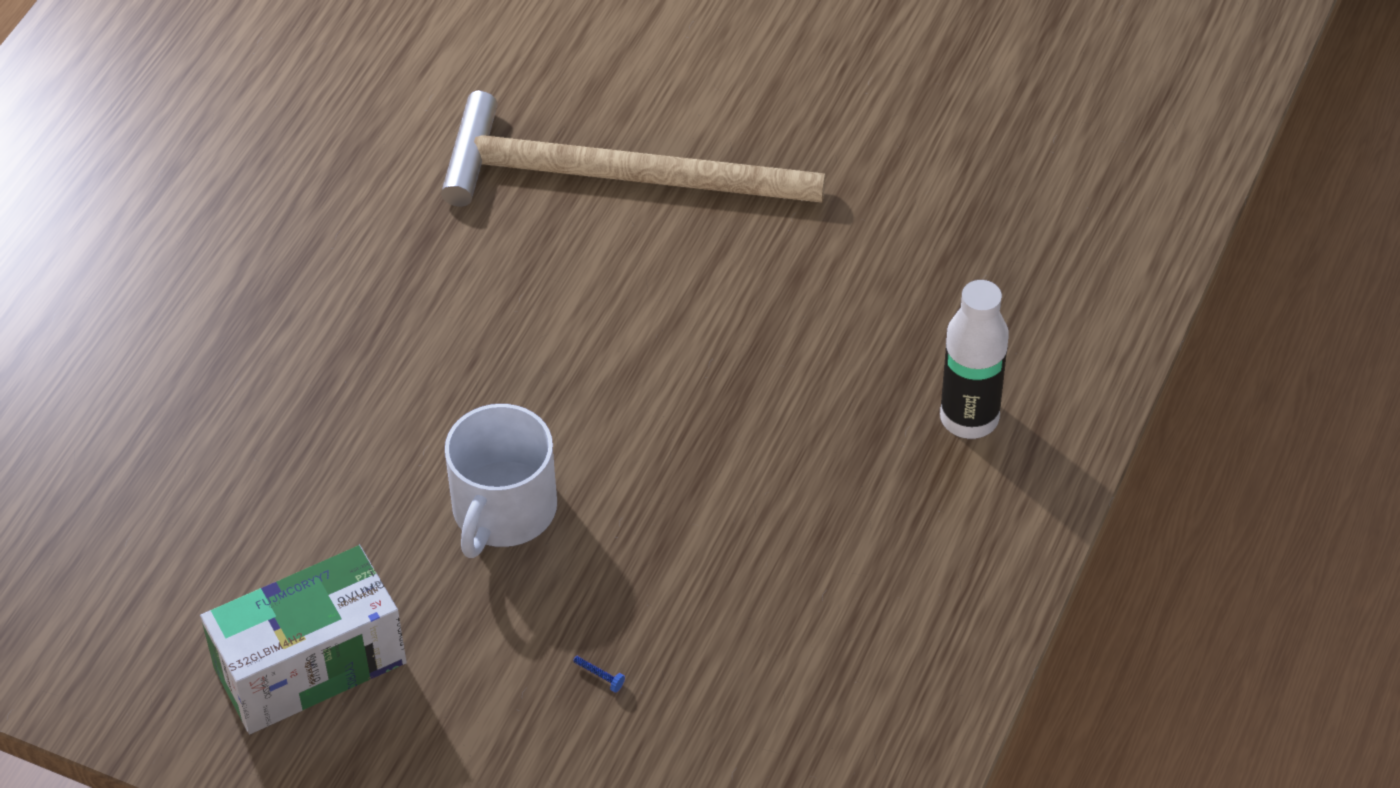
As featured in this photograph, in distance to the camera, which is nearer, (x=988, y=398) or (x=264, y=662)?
(x=264, y=662)

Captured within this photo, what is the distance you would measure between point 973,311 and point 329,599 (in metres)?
0.531

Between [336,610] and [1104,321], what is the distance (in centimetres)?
68.8

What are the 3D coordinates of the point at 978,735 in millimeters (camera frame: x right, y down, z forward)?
(206, 253, 2230)

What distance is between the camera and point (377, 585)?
7.310 ft

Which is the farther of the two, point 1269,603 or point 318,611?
point 1269,603

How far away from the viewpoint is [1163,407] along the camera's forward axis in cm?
335.3

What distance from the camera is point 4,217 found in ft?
8.372

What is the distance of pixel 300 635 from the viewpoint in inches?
86.68

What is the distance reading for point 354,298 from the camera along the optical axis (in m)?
2.493

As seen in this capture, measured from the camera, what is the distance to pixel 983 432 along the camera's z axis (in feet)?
7.856

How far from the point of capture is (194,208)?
2.556 metres

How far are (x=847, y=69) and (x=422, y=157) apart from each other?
38.2 centimetres

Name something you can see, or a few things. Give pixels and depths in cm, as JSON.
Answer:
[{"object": "bottle", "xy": [974, 363], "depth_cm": 232.2}, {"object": "mug", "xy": [500, 477], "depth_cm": 237.4}]

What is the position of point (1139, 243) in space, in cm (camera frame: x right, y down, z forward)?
(36.8, -12.6, 252.1)

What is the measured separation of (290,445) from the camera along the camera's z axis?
2.401 metres

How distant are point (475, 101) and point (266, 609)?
0.571 metres

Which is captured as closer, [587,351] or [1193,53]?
[587,351]
